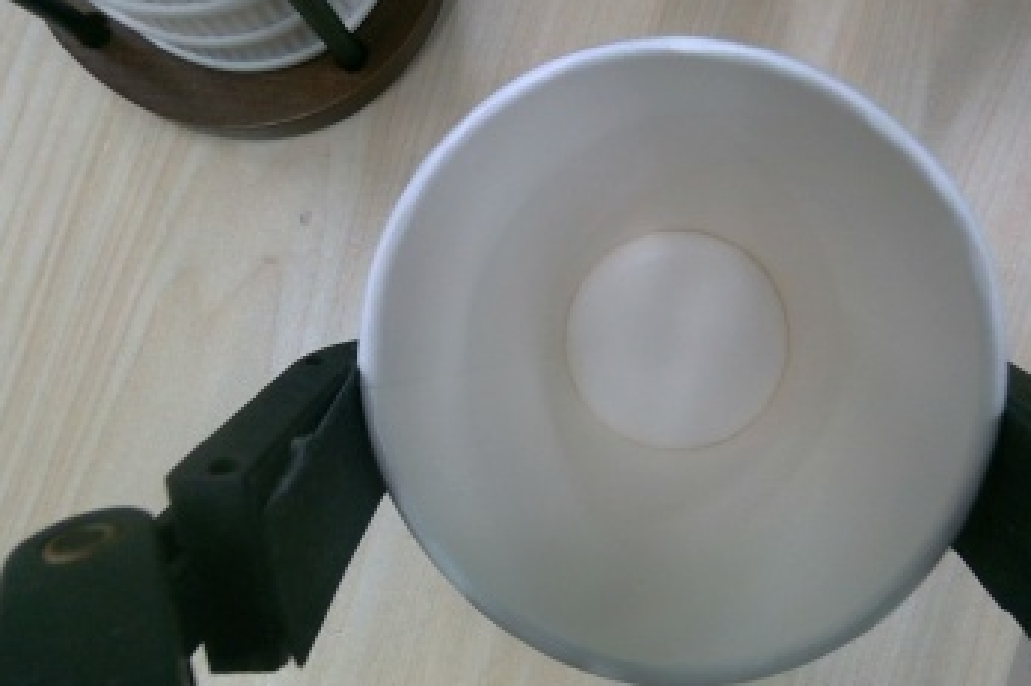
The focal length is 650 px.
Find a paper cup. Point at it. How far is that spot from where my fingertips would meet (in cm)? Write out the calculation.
Where the fingertips would meet: at (635, 372), depth: about 11.4 cm
Paper cup: at (684, 375), depth: about 12.2 cm
Ahead = object depth - fingertip depth = 12.2 - 11.4 = 0.8 cm
Right of the fingertips: about 1.0 cm
Down from the fingertips: about 0.1 cm
Straight-line distance = sqrt(ahead^2 + right^2 + down^2) = sqrt(0.8^2 + 1.0^2 + 0.1^2) = 1.3 cm
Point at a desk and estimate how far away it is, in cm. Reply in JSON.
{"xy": [132, 256], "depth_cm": 17.4}
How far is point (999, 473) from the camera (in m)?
0.074
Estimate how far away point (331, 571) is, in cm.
7.5
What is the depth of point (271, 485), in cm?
6.3
